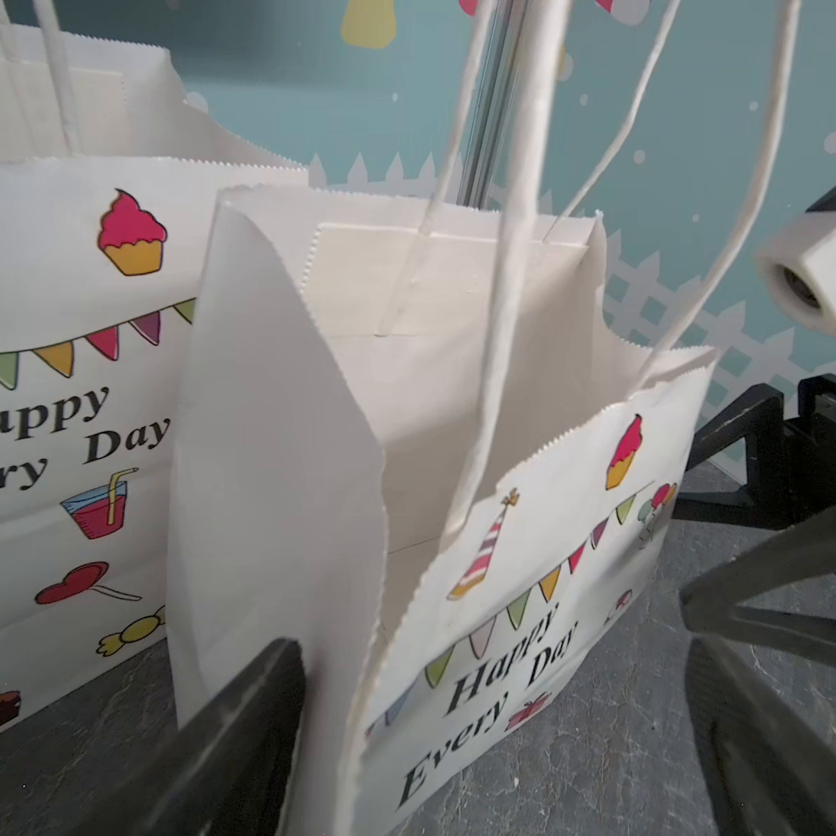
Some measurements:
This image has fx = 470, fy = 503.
- By how much should the gripper move forward to bring its tips level with the bag near x=5, y=274 in cm? No need to be exact.
- Approximately 8 centimeters.
- What's the left-right separation from the fingertips to the bag near x=5, y=274 in cm? No need to be exact.
- Best guess: 14 centimeters left.
- In the picture from the camera on the wrist, what's the up/down difference between the bag near x=5, y=274 and the gripper's direction line in cm? No need to be exact.
- It's 6 centimeters up.
